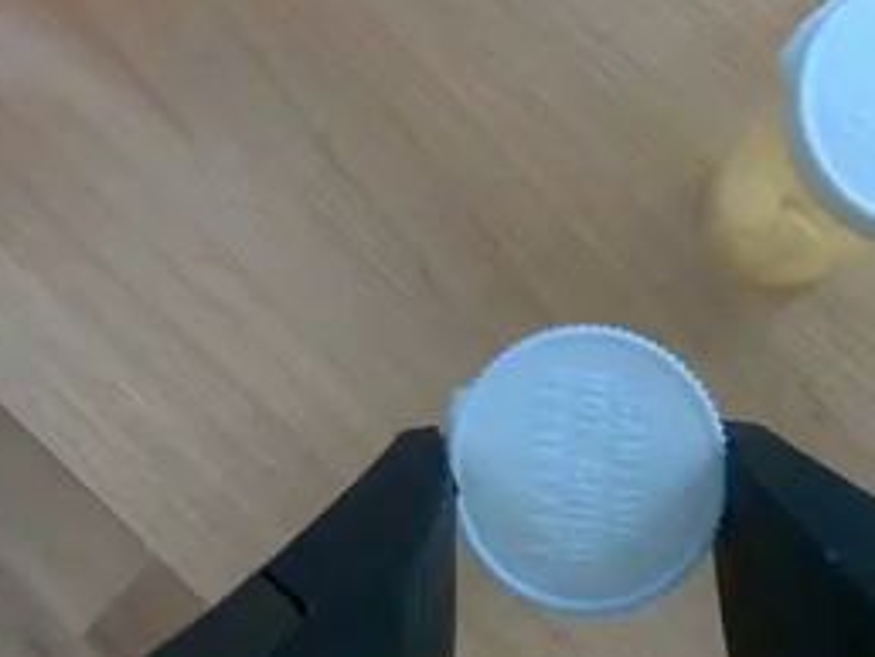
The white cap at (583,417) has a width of 2.4 cm.
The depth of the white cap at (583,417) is 9.9 cm.
